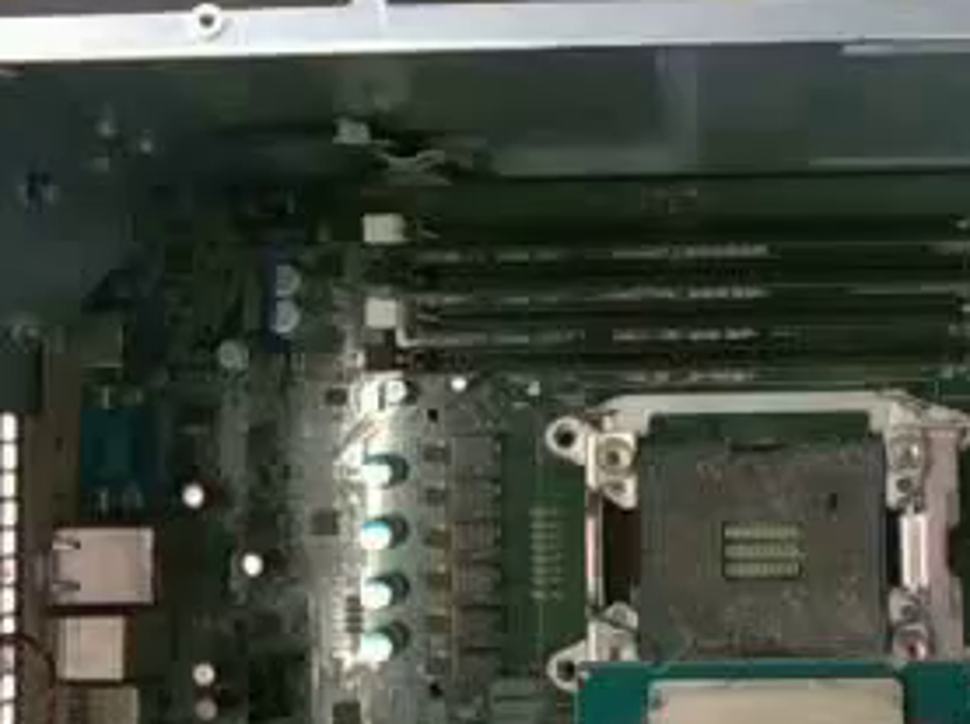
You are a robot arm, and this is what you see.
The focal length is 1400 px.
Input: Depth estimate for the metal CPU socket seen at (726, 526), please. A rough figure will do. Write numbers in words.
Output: Thirty-three centimetres.
